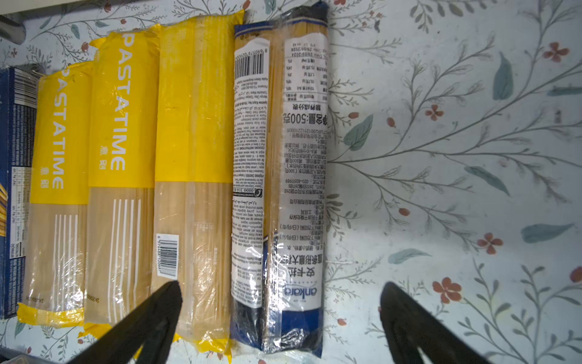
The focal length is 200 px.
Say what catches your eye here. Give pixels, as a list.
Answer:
- clear-and-blue bag (284, 158)

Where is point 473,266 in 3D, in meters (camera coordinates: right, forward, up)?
(0.150, 0.157, -0.064)

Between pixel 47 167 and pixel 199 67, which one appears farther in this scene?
pixel 47 167

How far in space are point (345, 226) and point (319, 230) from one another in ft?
0.094

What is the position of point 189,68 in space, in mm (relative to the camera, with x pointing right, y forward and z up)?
(-84, 189, 95)

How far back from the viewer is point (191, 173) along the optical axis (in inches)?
7.23

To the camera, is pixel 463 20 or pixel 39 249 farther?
pixel 39 249

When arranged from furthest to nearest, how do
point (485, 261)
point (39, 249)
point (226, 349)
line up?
point (39, 249) > point (226, 349) > point (485, 261)

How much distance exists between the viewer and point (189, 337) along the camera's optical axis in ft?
0.590

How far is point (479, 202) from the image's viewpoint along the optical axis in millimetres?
158

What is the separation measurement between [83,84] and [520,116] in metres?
0.408

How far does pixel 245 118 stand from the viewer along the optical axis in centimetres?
18.0

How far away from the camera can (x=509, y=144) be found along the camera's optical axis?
0.507 ft

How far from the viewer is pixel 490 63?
159 millimetres

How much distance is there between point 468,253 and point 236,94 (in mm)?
227

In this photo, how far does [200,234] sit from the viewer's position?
182 mm

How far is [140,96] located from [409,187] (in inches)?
10.24

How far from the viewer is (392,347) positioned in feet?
0.276
